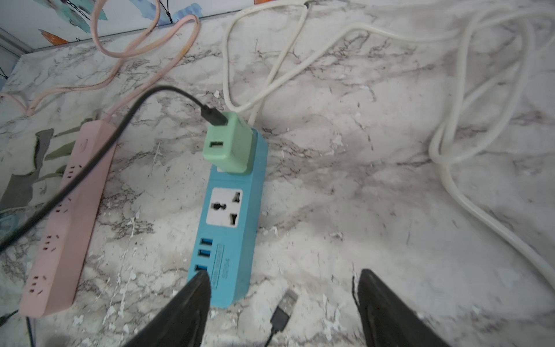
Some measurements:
From the camera's viewpoint, should the green charger block at column 228, row 142 be moved right or left to close the sideways gap to the pink power strip?
Answer:
left
Is it true or false that the green charger block at column 228, row 142 lies on the side of the pink power strip opposite the right?
Answer:
false
If the picture were flipped upside down, would the pink power strip be below the green charger block at column 228, row 142?
Answer:
no
